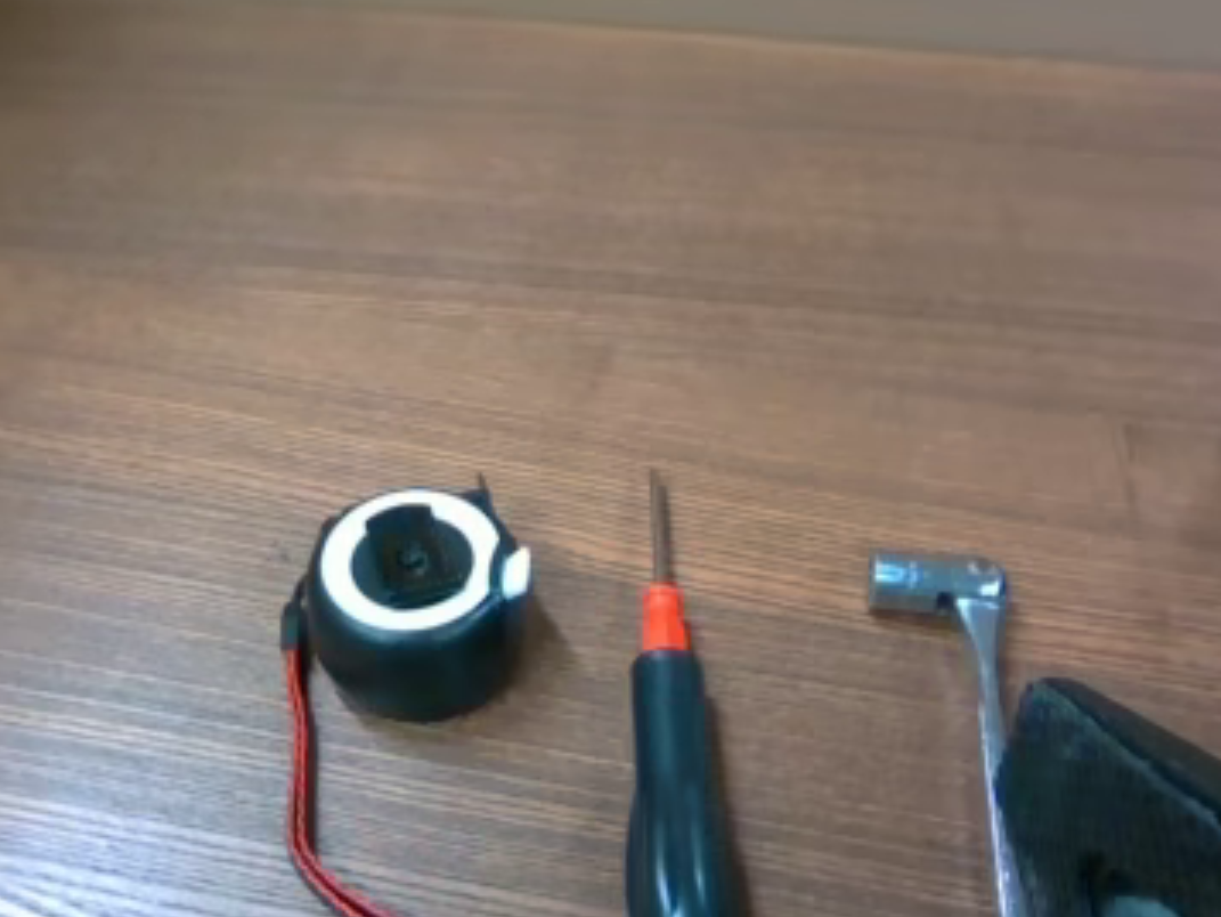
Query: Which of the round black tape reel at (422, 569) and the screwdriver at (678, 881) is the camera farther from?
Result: The round black tape reel.
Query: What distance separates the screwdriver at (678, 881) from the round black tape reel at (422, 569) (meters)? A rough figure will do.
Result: Roughly 0.09 meters.
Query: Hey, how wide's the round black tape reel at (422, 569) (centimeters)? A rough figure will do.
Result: Roughly 5 centimeters.
